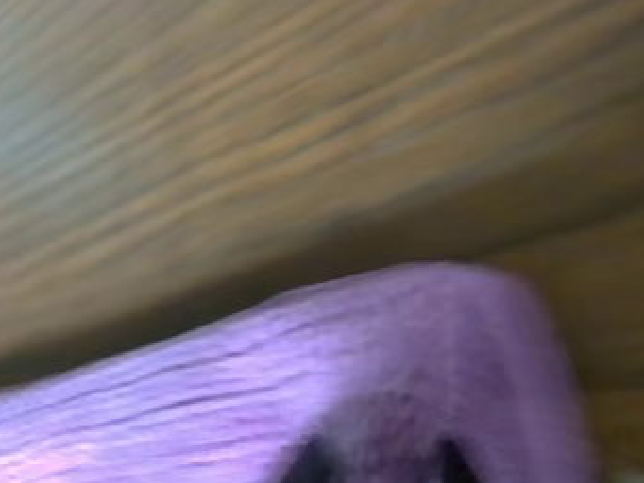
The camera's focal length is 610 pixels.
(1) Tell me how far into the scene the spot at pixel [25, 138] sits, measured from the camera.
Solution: Roughly 19.8 centimeters
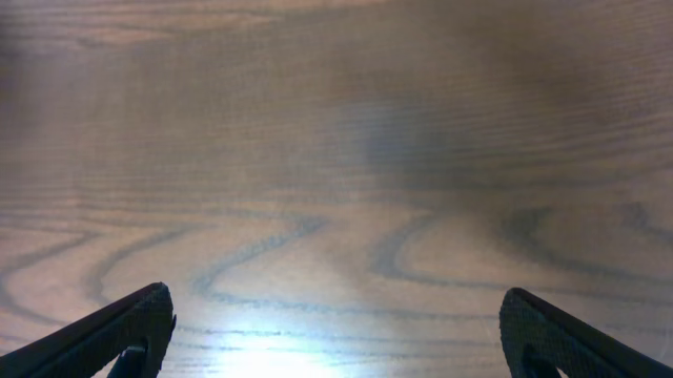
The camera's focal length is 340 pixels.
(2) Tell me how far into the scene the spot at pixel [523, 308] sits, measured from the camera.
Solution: Roughly 8.1 centimeters
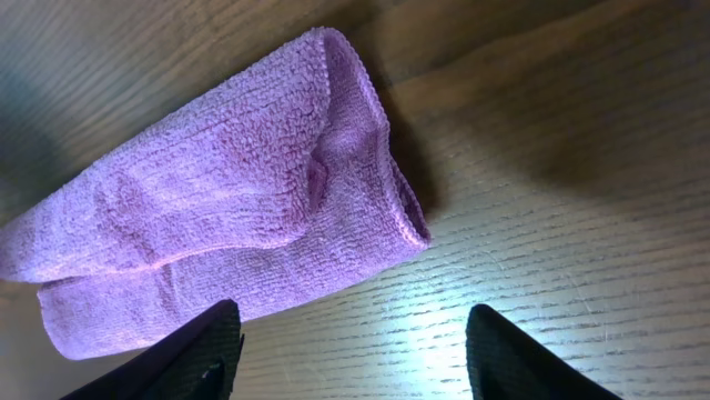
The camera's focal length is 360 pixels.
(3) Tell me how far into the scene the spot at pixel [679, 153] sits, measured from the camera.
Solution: Roughly 11.0 centimeters
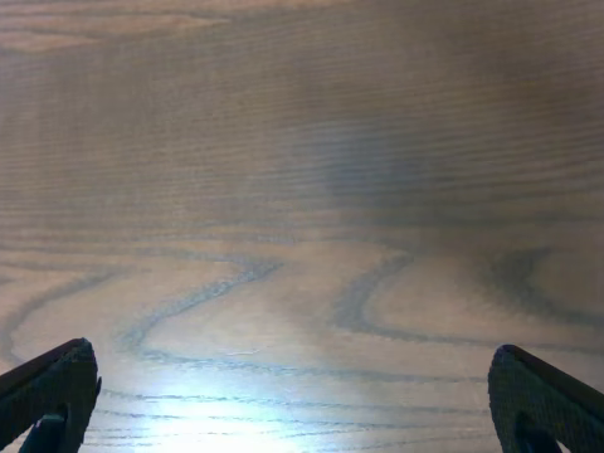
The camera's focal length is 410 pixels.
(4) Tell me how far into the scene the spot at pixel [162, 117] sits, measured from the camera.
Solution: Roughly 28.5 centimeters
